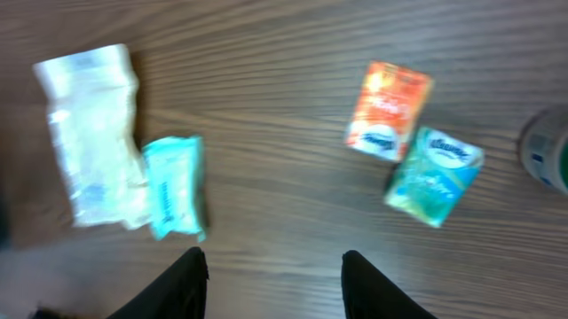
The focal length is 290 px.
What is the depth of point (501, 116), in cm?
23.6
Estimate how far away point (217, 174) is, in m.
0.341
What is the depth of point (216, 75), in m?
0.319
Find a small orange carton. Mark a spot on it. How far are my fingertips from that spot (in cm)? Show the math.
Where the fingertips would meet: at (280, 263), depth ≈ 9.5 cm
Small orange carton: at (395, 91), depth ≈ 23.5 cm
Forward = object depth - fingertip depth = 23.5 - 9.5 = 14.0 cm
Right of the fingertips ≈ 9.4 cm
Down from the fingertips ≈ -9.0 cm
Total distance = sqrt(forward^2 + right^2 + down^2) = sqrt(14.0^2 + 9.4^2 + (-9.0)^2) = 19.1 cm
